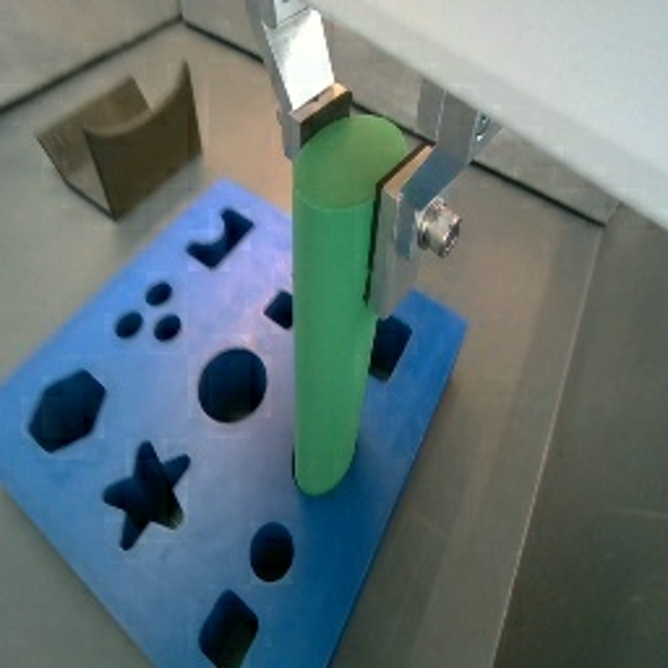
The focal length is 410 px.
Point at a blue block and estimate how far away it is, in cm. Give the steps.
Location: (150, 439)
Endpoints: (54, 340), (382, 534)
Apparent size = √((382 − 54)² + (534 − 340)²) = 381 px
Real size ≈ 22.8 cm
Distance = focal length × real size ÷ apparent size = 410 × 22.8 ÷ 381 = 24.5 cm
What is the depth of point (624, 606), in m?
0.177
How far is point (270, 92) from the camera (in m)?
0.536
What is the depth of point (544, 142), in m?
0.068
